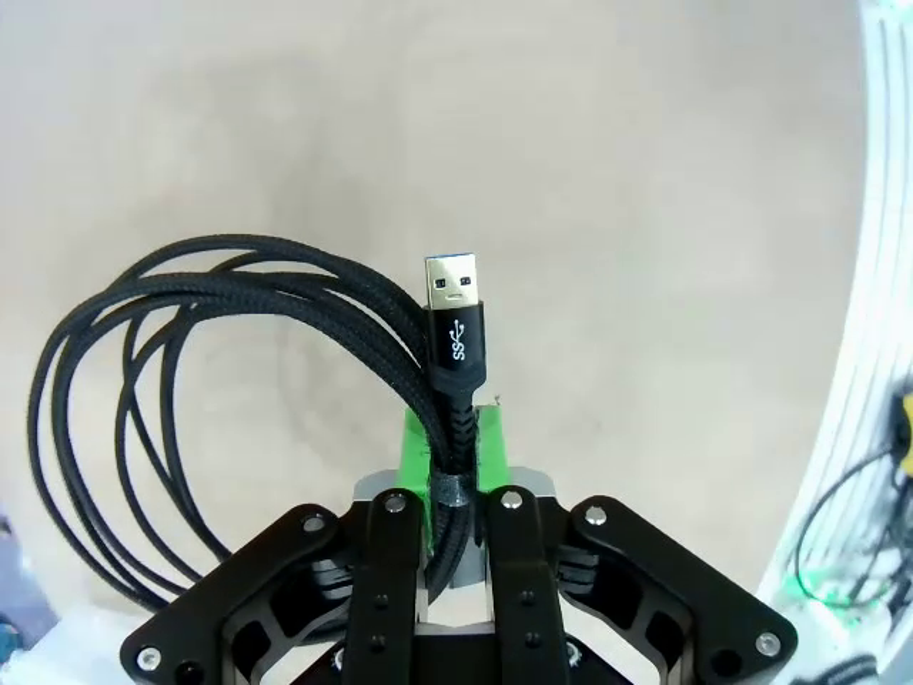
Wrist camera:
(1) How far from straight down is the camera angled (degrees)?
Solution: 19
